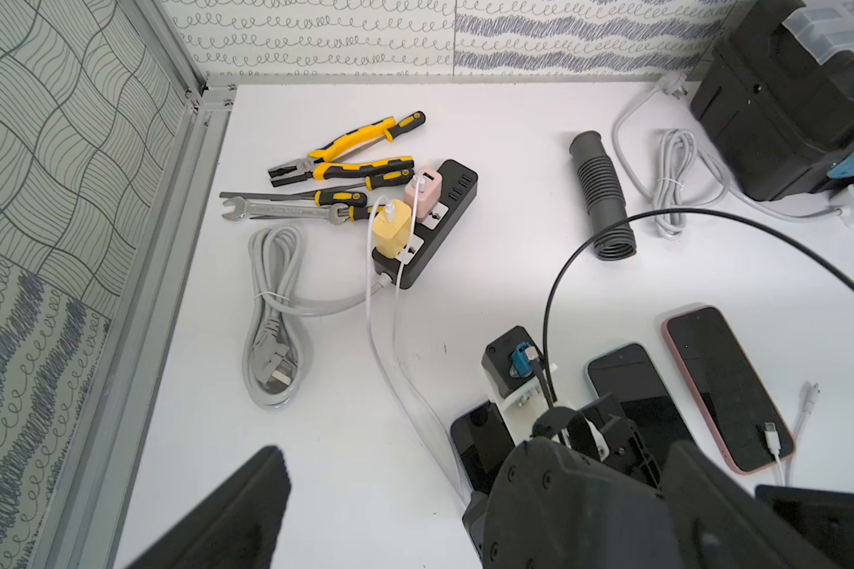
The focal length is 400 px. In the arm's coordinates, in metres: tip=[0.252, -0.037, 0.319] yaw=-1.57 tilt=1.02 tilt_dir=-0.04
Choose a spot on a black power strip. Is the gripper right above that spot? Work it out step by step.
Black power strip: pixel (458, 177)
Spot straight below the gripper: (455, 494)
Gap right in the picture ≈ -0.006 m
Gap up in the picture ≈ 0.312 m
Picture right, in the arm's axes = (cos(yaw), sin(yaw)) = (cos(-1.57), sin(-1.57)) = (0.001, -1.000)
Picture up, in the arm's axes = (-sin(yaw), cos(yaw)) = (1.000, 0.001)
Move = gap right * picture right + gap up * picture up = -0.006 * (0.001, -1.000) + 0.312 * (1.000, 0.001) = (0.312, 0.006) m
Target = tip + move = (0.252, -0.037) + (0.312, 0.006) = (0.564, -0.031) m
Length of the move = sqrt(0.312^2 + 0.006^2) = 0.312 m
Lined up (within 0.02 m)? 0.312 >= 0.02, so no
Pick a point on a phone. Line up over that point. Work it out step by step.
Phone: pixel (729, 393)
Spot straight below the gripper: (455, 494)
Gap right in the picture ≈ 0.278 m
Gap up in the picture ≈ 0.084 m
Picture right, in the arm's axes = (cos(yaw), sin(yaw)) = (cos(-1.57), sin(-1.57)) = (0.001, -1.000)
Picture up, in the arm's axes = (-sin(yaw), cos(yaw)) = (1.000, 0.001)
Move = gap right * picture right + gap up * picture up = 0.278 * (0.001, -1.000) + 0.084 * (1.000, 0.001) = (0.084, -0.278) m
Target = tip + move = (0.252, -0.037) + (0.084, -0.278) = (0.336, -0.315) m
Length of the move = sqrt(0.084^2 + (-0.278)^2) = 0.290 m
Lined up to begin with (within 0.02 m)? 0.290 >= 0.02, so no
